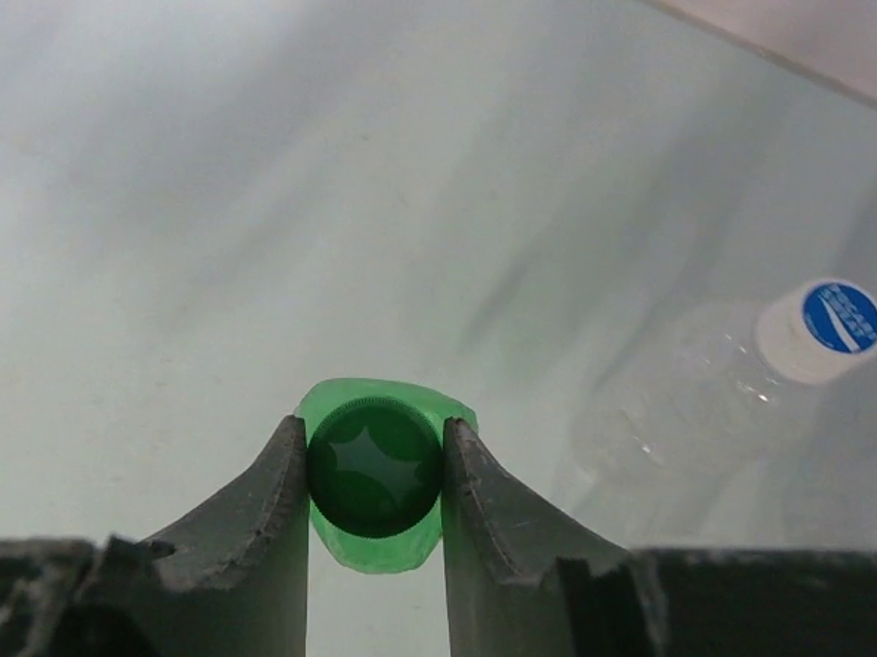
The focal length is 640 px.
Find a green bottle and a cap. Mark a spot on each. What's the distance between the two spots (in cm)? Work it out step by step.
Green bottle: pixel (374, 420), depth ~ 13.6 cm
Cap: pixel (821, 325), depth ~ 19.7 cm
Gap across the image ~ 14.1 cm
Depth gap = 19.7 - 13.6 = 6.1 cm
Straight-line distance = sqrt(gap across the image**2 + depth gap**2) = sqrt(14.1**2 + 6.1**2) = 15.4 cm
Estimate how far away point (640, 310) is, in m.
0.43
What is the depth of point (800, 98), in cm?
49.9
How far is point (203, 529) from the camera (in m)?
0.09
